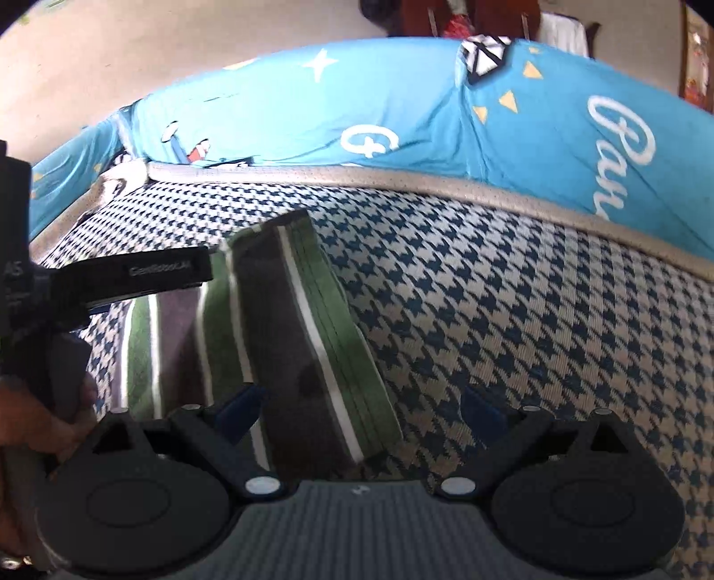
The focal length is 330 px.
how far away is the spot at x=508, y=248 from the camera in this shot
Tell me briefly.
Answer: Depth: 10.9 inches.
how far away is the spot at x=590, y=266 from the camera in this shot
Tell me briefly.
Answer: Depth: 9.8 inches.
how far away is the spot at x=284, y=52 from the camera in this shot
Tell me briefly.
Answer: Depth: 14.8 inches.
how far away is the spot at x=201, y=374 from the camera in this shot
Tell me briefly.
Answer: Depth: 8.1 inches.
